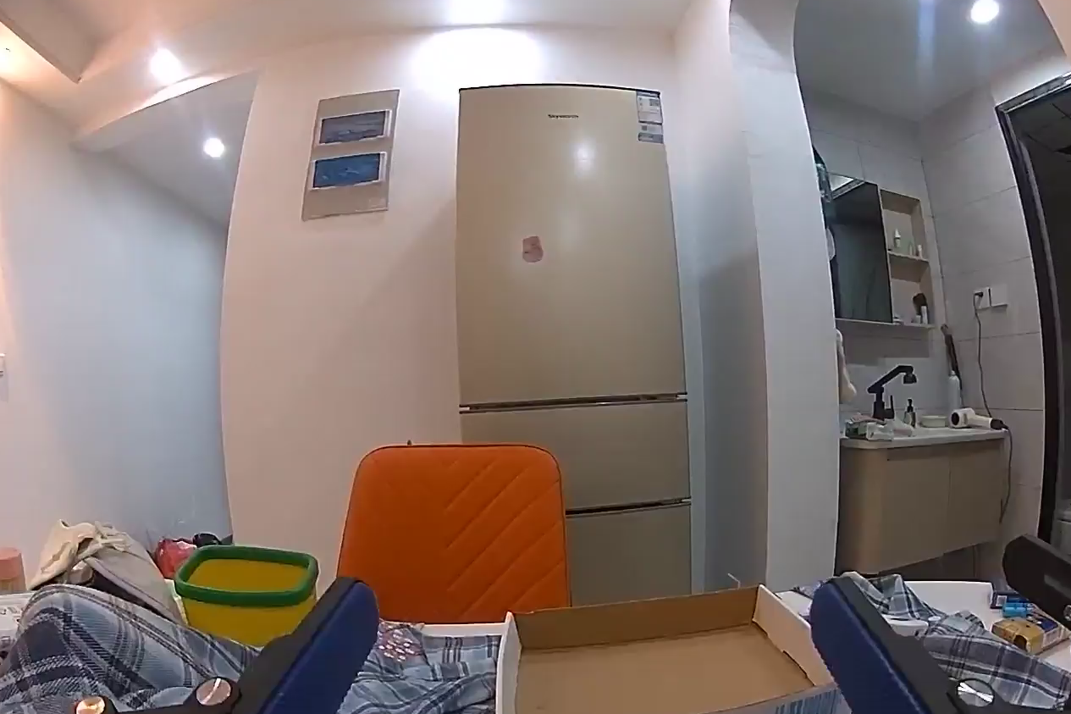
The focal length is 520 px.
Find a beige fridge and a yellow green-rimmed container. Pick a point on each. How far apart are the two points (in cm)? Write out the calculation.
Beige fridge: pixel (565, 242), depth: about 114.2 cm
Yellow green-rimmed container: pixel (250, 594), depth: about 35.0 cm
Difference across the image: about 60.8 cm
Depth difference = 114.2 - 35.0 = 79.2 cm
Distance = sqrt(difference across the image^2 + depth difference^2) = sqrt(60.8^2 + 79.2^2) = 99.8 cm
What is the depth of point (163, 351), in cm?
234.4
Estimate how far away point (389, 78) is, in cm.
150.7
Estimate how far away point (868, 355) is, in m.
1.847
